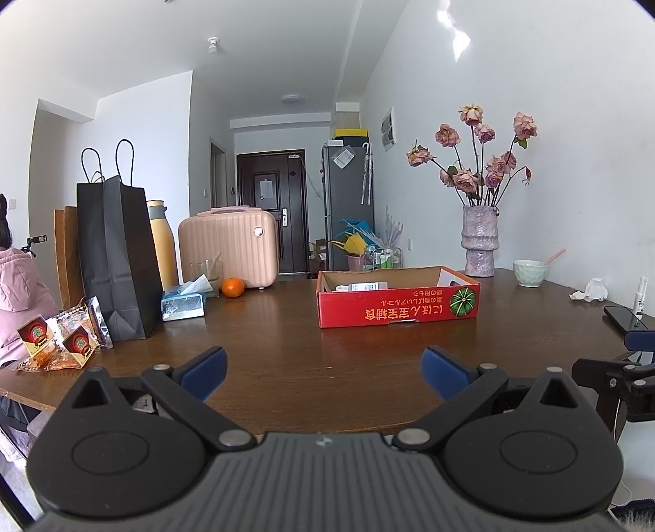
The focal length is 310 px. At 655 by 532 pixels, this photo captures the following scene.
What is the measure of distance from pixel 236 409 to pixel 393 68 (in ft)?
8.90

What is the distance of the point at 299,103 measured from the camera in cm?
397.1

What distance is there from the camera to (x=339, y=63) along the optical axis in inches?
107.59

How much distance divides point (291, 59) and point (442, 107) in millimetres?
2022

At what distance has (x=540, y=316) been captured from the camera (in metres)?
0.52

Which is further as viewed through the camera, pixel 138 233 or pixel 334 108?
pixel 334 108

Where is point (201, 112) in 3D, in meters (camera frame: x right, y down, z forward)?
(-1.446, -1.885, 3.007)

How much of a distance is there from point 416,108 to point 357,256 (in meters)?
1.56

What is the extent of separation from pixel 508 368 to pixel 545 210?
0.73m

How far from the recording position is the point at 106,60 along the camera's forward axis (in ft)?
5.89

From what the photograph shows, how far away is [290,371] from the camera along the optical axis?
1.319 ft

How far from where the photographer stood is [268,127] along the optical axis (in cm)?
462.2

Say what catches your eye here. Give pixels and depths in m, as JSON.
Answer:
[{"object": "bag", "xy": [116, 262], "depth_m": 0.482}]

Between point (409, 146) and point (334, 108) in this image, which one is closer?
point (409, 146)

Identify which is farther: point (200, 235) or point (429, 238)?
point (429, 238)

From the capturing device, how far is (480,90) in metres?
1.03

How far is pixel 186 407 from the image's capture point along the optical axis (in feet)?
0.22

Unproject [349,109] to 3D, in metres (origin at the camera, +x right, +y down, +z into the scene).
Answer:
(0.327, -2.229, 3.736)
